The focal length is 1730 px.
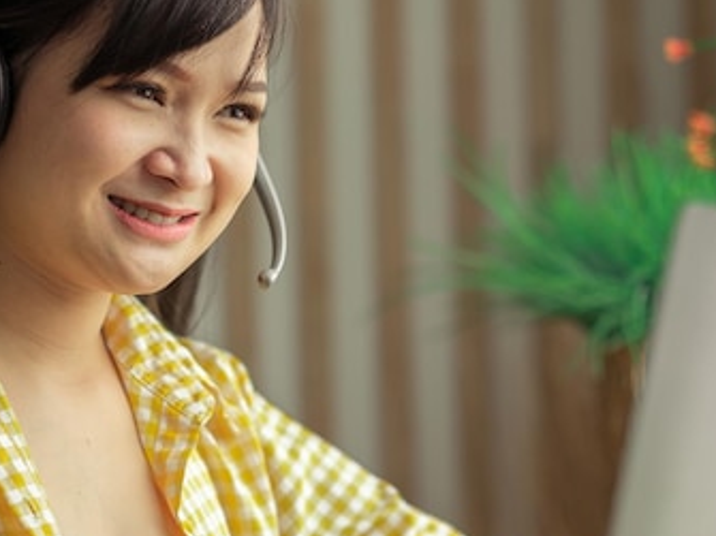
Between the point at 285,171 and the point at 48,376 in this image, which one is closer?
the point at 48,376

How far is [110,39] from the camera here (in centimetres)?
124

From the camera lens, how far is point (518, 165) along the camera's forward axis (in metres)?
3.48

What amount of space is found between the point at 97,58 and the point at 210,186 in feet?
0.46

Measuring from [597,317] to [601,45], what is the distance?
105cm

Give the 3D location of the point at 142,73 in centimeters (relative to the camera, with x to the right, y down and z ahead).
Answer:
(-16, -14, 125)

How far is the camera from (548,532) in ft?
10.2

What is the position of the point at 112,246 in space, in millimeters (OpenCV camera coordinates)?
(-179, -16, 1257)

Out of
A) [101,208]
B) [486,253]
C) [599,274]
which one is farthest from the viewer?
[486,253]

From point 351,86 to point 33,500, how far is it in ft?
7.97

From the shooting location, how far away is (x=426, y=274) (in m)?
3.47

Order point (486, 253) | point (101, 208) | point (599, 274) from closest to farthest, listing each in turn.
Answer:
1. point (101, 208)
2. point (599, 274)
3. point (486, 253)

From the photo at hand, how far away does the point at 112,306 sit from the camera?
1465 millimetres

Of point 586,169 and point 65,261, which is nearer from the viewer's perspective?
point 65,261

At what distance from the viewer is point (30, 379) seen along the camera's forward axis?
1311 mm

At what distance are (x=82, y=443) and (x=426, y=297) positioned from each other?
218cm

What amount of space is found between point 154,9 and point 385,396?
225cm

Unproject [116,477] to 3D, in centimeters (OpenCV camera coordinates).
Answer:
(-19, 16, 133)

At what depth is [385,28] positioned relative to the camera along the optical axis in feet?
11.6

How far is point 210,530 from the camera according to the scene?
1.36 m

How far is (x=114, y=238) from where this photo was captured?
1.26 m

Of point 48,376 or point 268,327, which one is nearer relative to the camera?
point 48,376

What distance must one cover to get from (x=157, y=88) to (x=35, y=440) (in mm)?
278
